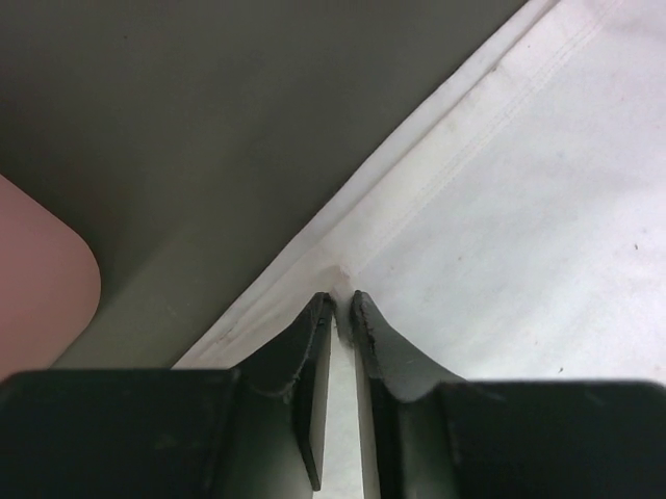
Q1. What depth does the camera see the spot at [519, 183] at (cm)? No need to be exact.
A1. ~17 cm

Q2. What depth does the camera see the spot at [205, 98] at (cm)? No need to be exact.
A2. ~14 cm

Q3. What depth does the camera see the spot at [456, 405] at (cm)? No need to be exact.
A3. ~3 cm

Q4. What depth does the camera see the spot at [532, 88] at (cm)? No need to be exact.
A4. ~17 cm

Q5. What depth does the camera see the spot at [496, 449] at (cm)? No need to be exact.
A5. ~3 cm

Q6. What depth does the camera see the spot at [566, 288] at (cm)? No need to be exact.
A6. ~18 cm

